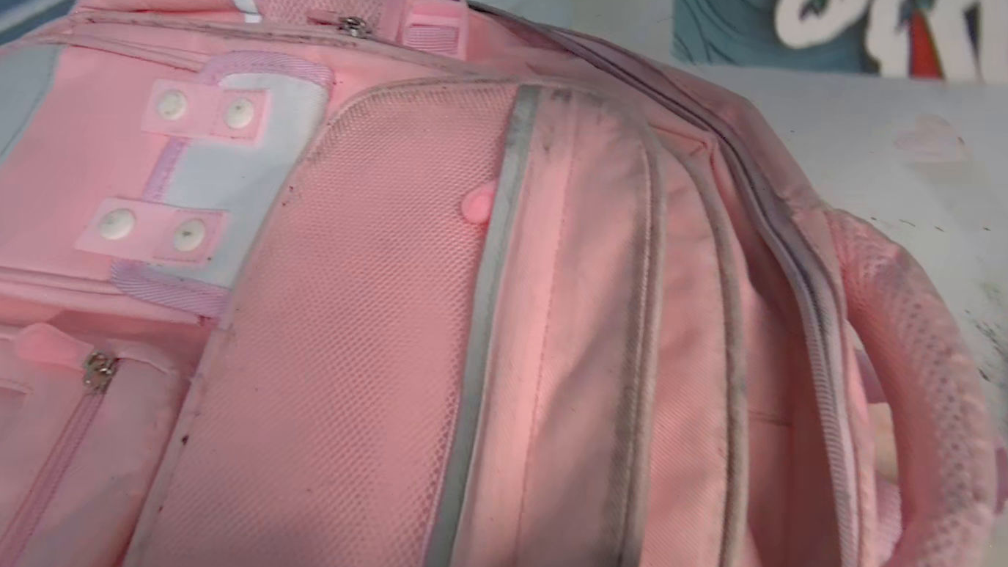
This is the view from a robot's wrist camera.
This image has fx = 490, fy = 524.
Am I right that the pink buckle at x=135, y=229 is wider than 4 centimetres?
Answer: No.
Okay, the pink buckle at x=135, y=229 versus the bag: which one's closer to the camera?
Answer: The bag.
